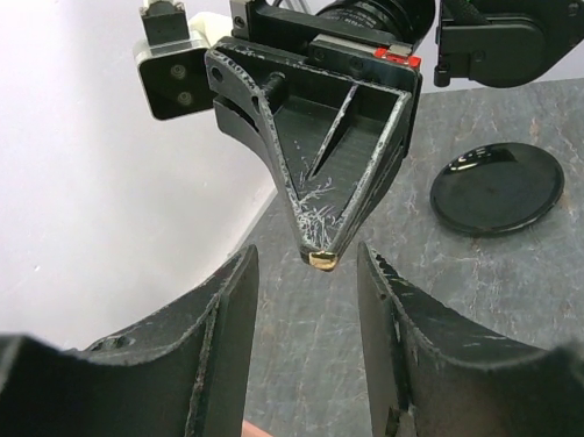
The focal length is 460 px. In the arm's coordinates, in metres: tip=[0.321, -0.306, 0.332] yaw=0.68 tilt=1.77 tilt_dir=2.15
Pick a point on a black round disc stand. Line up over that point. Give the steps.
Black round disc stand: at (498, 190)
Spot straight below the gripper: below the picture
Gap right in the picture ≈ 0.096 m
Gap up in the picture ≈ 0.327 m
Picture right, in the arm's axes = (cos(yaw), sin(yaw)) = (cos(0.68), sin(0.68)) = (0.778, 0.629)
Picture up, in the arm's axes = (-sin(yaw), cos(yaw)) = (-0.629, 0.778)
Move = gap right × picture right + gap up × picture up = 0.096 × (0.778, 0.629) + 0.327 × (-0.629, 0.778) = (-0.131, 0.315) m
Target = tip + move = (0.321, -0.306) + (-0.131, 0.315) = (0.190, 0.009) m
Length of the move = √((-0.131)² + 0.315²) = 0.341 m
Already lined up (within 0.02 m)? 0.341 ≥ 0.02, so no
